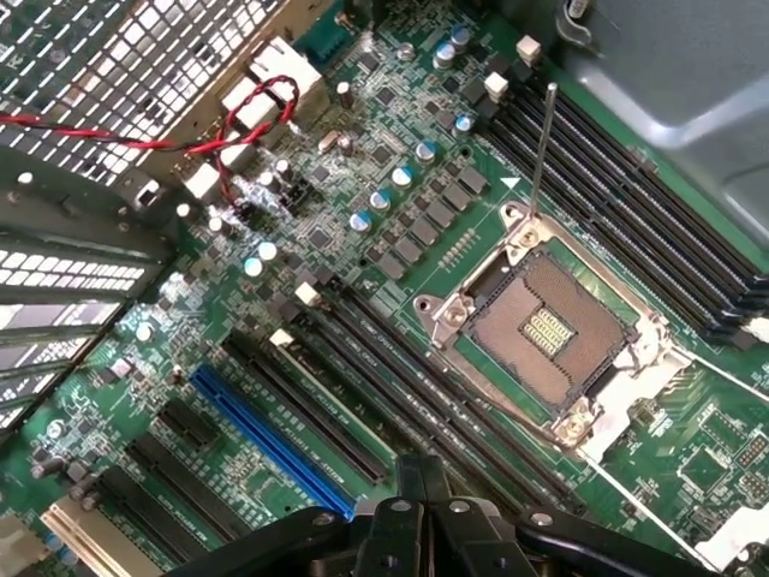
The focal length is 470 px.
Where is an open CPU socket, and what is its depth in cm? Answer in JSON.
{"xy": [555, 331], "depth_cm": 20.7}
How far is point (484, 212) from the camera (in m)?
0.208
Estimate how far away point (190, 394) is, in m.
0.210
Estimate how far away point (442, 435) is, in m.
0.207
